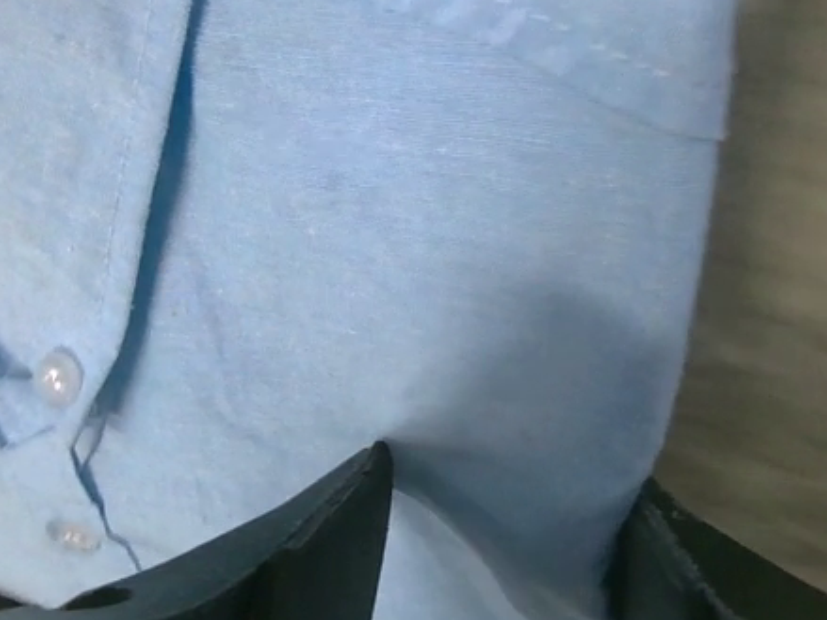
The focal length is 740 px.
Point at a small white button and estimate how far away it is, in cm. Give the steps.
Position in the image: (61, 375)
Endpoints: (41, 359), (76, 394)
Span in pixels = √((76 − 41)² + (394 − 359)²) = 49 px
True span ≈ 1.3 cm
Distance from the camera = focal length × true span ÷ span in pixels = 740 × 1.3 ÷ 49 = 19.6 cm
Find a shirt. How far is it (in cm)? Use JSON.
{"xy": [291, 195], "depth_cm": 14.8}
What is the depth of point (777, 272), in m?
0.120
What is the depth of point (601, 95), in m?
0.117
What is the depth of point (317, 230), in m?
0.148
